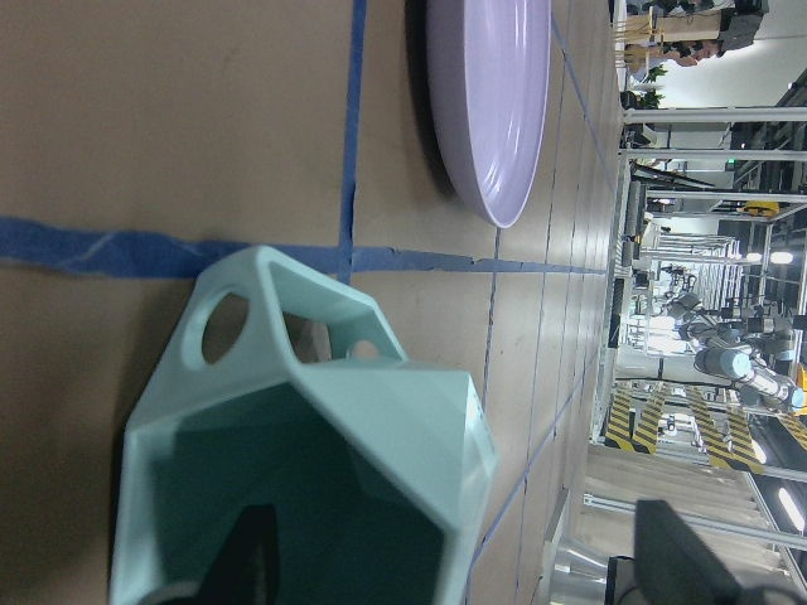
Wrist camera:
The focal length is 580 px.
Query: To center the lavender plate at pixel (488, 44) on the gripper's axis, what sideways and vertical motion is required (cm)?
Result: 3.7cm to the right and 19.5cm up
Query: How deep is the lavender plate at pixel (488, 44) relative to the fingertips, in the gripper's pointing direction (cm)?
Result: 22.8cm
